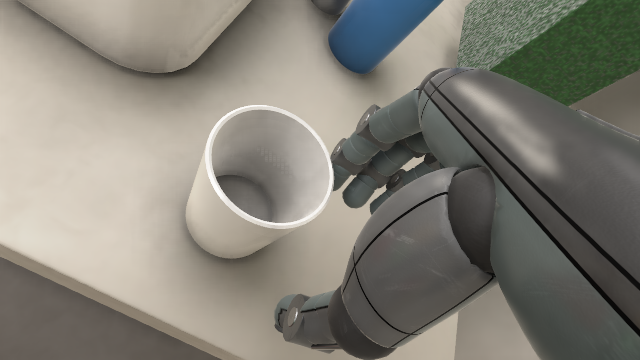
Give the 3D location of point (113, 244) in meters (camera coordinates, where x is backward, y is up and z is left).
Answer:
(-0.225, -0.041, 0.130)

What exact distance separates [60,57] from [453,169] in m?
0.284

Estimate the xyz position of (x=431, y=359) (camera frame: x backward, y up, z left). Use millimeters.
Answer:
(-320, -161, -100)

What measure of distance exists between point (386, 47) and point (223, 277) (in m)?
0.288

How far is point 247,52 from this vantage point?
1.139ft

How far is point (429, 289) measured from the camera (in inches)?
3.51

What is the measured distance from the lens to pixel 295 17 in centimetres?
40.6

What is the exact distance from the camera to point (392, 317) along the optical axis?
0.323 feet

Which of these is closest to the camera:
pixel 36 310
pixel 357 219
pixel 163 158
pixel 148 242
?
pixel 148 242

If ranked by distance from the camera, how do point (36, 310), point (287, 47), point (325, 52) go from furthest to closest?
point (36, 310), point (325, 52), point (287, 47)

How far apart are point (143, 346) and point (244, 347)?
87.1cm

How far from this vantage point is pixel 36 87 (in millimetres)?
237

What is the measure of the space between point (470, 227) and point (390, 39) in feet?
1.103

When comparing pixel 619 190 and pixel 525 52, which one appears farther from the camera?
pixel 525 52

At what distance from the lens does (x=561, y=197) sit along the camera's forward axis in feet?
0.213

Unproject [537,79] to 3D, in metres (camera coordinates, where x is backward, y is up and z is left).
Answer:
(-0.368, 0.104, -0.225)

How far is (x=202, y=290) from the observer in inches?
9.53

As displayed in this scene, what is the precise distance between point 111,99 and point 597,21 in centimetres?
40.7

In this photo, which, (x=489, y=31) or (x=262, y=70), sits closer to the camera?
(x=262, y=70)

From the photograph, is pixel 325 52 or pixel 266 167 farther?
pixel 325 52

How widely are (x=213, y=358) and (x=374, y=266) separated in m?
1.082

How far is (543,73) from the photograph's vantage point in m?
0.362

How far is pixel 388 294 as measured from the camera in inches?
3.76
